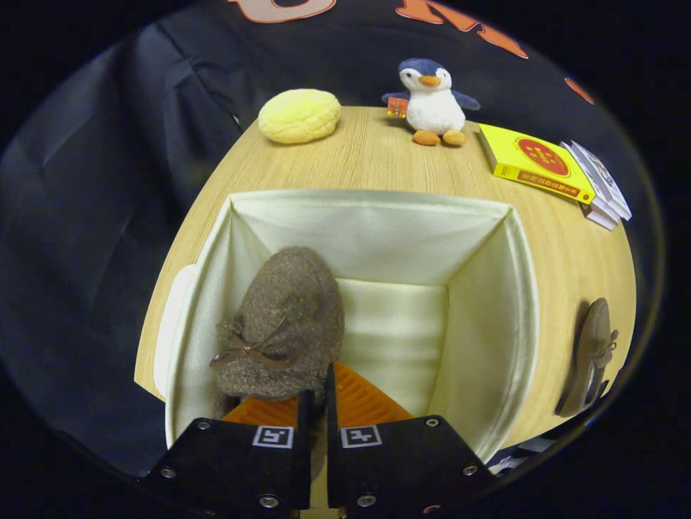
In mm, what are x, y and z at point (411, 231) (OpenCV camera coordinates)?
(47, -23, 163)

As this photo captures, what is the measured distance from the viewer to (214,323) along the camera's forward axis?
13.7cm

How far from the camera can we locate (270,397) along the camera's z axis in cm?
8.6

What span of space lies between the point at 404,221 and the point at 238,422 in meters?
0.159

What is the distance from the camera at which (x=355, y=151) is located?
1.362 ft

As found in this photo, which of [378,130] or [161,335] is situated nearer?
[161,335]

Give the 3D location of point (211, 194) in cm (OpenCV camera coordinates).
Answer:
(-27.5, -16.1, 41.9)

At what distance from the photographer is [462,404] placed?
131 mm

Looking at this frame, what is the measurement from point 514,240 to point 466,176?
1.026ft

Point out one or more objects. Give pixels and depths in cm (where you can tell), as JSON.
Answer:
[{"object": "yellow book", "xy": [533, 162]}, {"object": "brown felt shoe", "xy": [281, 324]}, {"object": "plush penguin", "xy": [433, 101]}, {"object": "small brown bow", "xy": [252, 353]}, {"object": "yellow round plush bun", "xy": [300, 115], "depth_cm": 36.1}, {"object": "open storage box", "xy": [518, 288], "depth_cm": 11.0}]

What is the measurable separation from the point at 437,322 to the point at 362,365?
96 mm

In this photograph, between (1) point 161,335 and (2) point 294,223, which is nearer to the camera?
(2) point 294,223

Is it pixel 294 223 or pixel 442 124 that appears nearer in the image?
pixel 294 223

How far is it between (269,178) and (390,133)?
0.276 metres

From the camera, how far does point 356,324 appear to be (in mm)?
245

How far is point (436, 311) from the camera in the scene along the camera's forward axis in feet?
0.787

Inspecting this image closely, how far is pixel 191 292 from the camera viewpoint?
0.412ft

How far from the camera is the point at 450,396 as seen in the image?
0.159 meters
